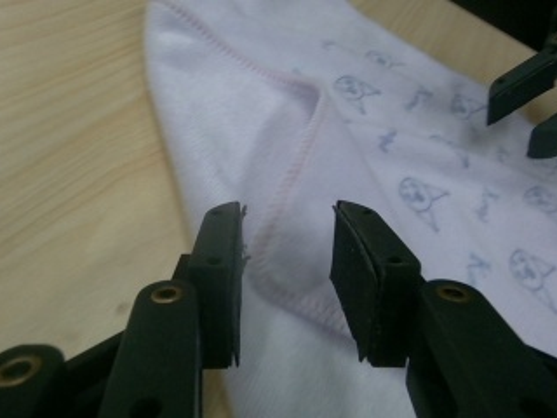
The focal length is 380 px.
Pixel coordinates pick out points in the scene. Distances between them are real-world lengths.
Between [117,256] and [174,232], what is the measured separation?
2.3cm

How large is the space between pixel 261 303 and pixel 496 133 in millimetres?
215

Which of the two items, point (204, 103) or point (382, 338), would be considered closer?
point (382, 338)

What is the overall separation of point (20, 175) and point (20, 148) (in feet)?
0.04

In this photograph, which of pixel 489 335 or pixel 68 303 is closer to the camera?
pixel 489 335

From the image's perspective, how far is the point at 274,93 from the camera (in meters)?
0.19

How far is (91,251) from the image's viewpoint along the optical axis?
0.429ft

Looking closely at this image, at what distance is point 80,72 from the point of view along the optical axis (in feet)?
0.57

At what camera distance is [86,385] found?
0.198 ft

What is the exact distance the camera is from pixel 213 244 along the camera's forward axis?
0.08m

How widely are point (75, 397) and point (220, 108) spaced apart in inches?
5.53

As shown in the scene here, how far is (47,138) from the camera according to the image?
0.15 metres

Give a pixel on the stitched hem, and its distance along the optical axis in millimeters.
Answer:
[279, 201], 139 millimeters

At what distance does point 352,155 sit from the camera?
18.0cm

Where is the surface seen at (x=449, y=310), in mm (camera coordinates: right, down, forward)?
(29, 17, 66)

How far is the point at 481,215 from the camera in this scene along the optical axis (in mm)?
197

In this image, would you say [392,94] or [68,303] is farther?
[392,94]

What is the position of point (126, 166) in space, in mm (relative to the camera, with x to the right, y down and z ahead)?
(-65, -18, 156)
